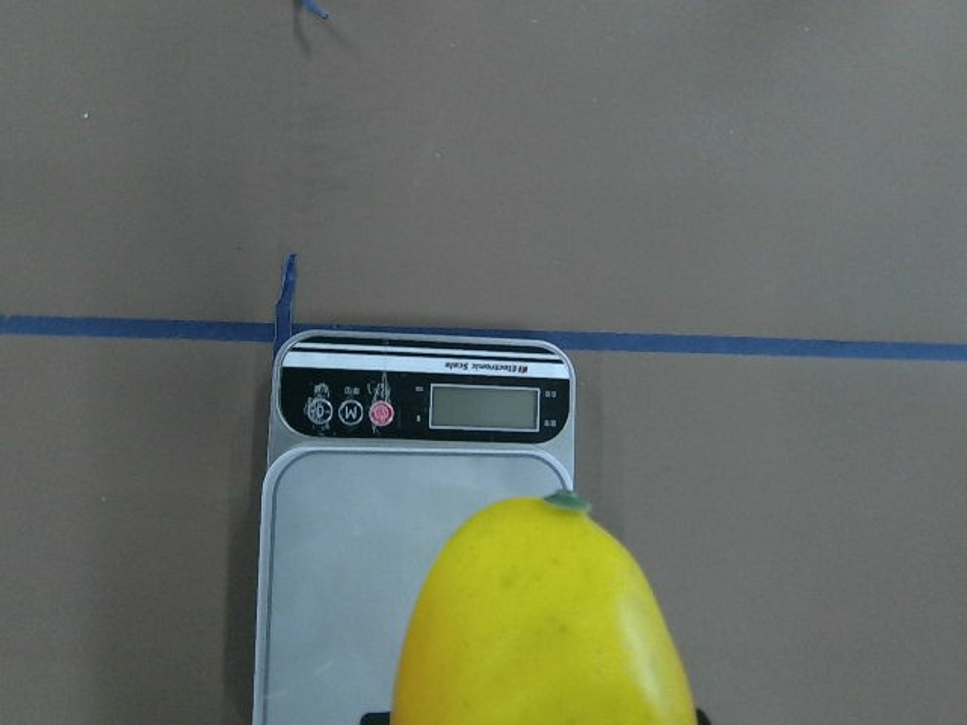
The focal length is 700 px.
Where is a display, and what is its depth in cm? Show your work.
Position in the image: (458, 407)
Opposite edges: (431, 405), (539, 409)
Size in the image = √((539 - 431)² + (409 - 405)²) = 108 px
Actual size ≈ 5.3 cm
Distance = focal length · actual size / size in the image = 700 · 5.3 / 108 = 34.4 cm
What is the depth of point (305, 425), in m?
0.34
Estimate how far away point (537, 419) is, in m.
0.35
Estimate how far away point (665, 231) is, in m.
0.39
